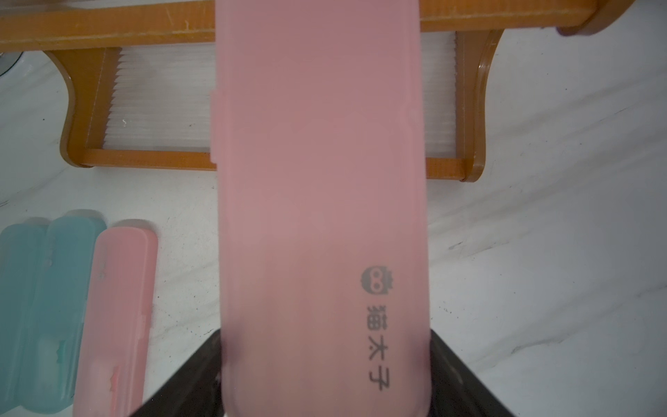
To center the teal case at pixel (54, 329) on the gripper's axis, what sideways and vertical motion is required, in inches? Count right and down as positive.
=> -13.0, 6.3
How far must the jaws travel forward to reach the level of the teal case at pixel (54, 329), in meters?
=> 0.126
